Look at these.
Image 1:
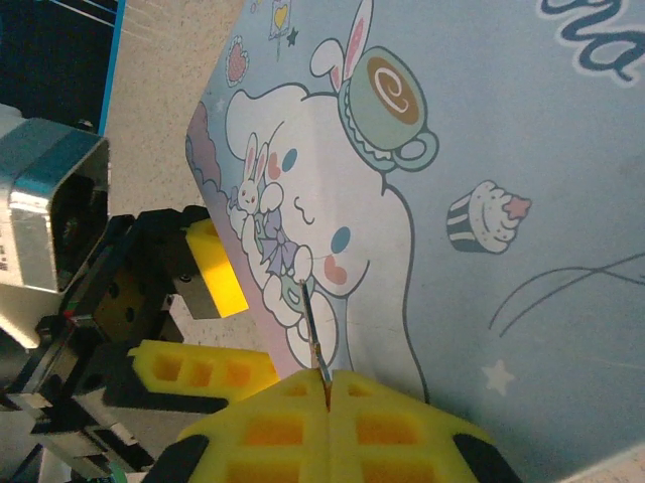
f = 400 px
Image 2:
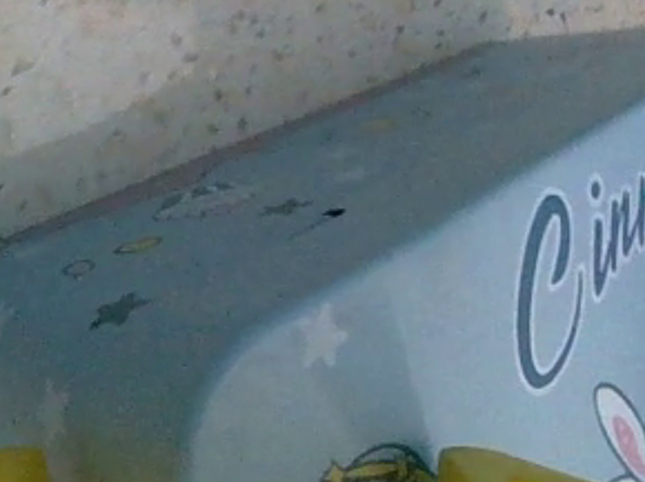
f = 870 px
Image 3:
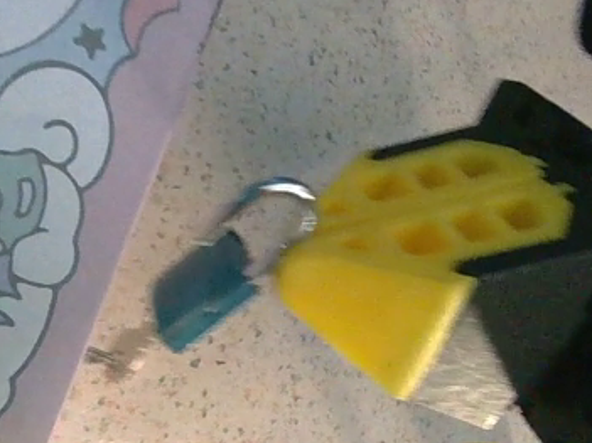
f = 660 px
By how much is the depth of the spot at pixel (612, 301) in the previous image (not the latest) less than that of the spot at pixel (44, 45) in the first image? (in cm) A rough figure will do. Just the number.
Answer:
44
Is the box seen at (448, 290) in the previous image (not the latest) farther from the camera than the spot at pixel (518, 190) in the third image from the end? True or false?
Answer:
true
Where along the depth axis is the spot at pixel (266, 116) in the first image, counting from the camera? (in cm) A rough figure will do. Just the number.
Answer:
13
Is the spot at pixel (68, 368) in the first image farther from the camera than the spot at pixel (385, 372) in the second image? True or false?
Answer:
true
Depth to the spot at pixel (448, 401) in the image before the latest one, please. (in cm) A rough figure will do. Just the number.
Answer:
9
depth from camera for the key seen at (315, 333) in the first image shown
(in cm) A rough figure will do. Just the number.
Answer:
11
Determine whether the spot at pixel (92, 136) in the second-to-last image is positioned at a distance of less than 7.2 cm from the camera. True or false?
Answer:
false
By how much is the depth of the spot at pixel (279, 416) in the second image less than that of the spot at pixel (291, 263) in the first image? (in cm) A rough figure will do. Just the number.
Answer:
4
